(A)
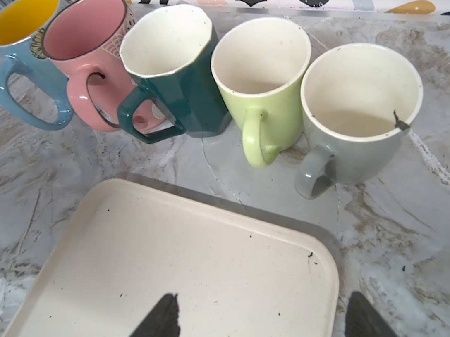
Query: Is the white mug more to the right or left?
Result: Right
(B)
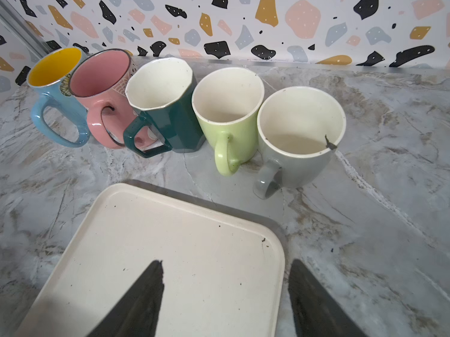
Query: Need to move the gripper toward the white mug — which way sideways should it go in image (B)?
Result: Right
